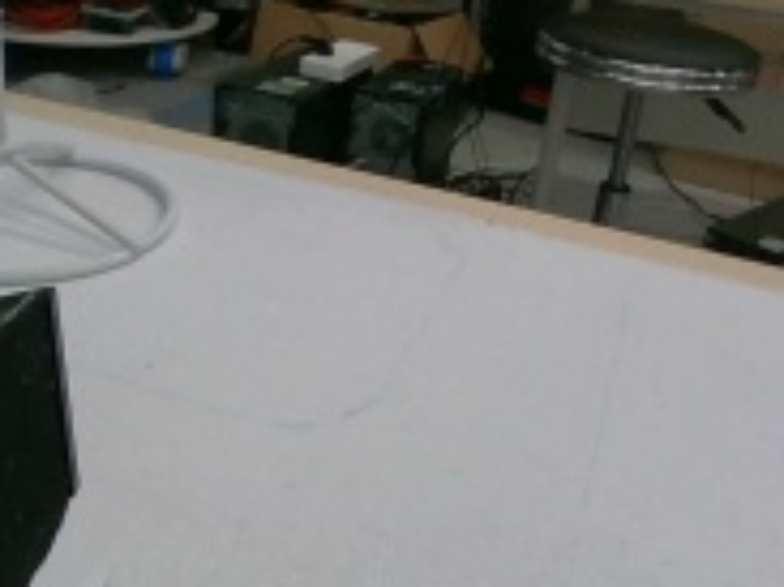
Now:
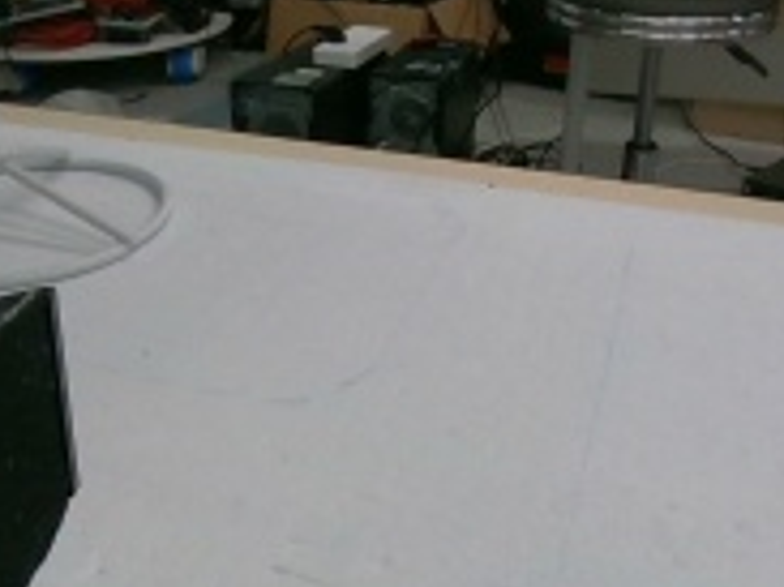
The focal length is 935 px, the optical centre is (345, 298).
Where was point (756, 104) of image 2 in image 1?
[726, 157]
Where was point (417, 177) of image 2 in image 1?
[419, 208]
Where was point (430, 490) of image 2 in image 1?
[433, 528]
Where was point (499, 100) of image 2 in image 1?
[478, 128]
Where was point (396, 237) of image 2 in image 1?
[398, 267]
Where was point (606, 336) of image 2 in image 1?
[602, 385]
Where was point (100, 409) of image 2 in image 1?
[105, 417]
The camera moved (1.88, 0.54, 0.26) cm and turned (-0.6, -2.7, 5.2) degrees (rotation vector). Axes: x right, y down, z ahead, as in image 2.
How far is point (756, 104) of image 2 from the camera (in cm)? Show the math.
Same point in image 1: (726, 157)
Lens distortion: small
Corrected for the turn = (726, 157) rotated by (0.6, 2.7, -5.2) degrees = (764, 107)
Shift in x = 764 − 756 = 8 px, too small to triangulate
Estimated depth ≈ 247.2 cm
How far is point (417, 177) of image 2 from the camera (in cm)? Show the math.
Same point in image 1: (419, 208)
Lens distortion: small
Corrected for the turn = (419, 208) rotated by (0.6, 2.7, -5.2) degrees = (455, 189)
Shift in x = 455 − 417 = 38 px
Pixels from centre = 455 − 345 = 110 px
Depth = (focal length × move right − pixels from centre × move ahead) ÷ shift = (935 × 1.88 − 110 × 0.26) ÷ 38 = (1757.8 − 28.6) ÷ 38 = 1729.2 ÷ 38 = 45.5 cm
